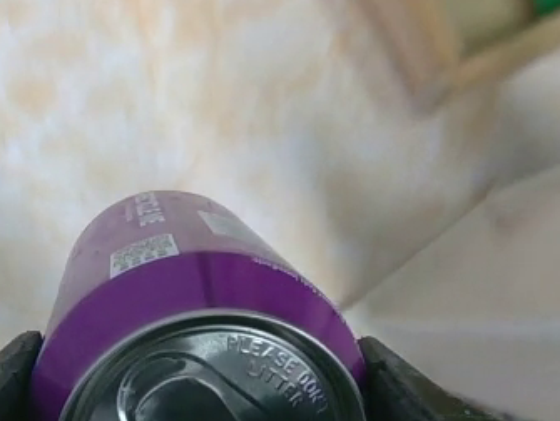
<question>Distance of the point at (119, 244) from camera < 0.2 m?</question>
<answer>Yes.</answer>
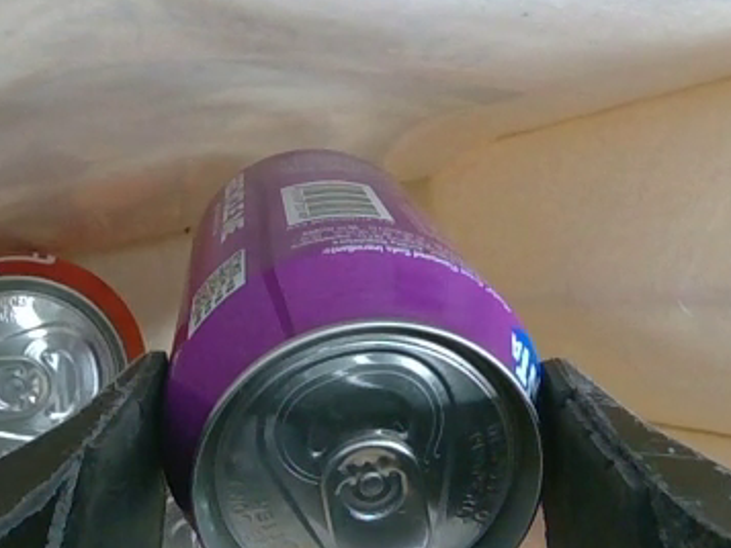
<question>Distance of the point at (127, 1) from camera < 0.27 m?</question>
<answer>Yes.</answer>
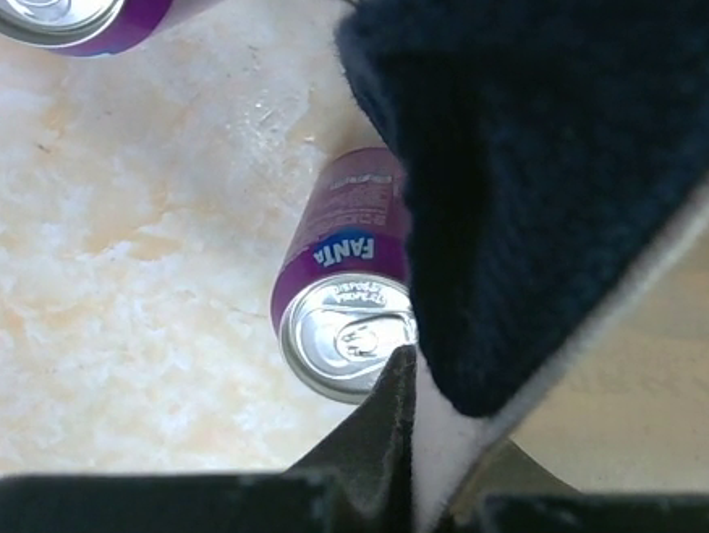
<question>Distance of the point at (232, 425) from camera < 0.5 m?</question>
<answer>Yes.</answer>
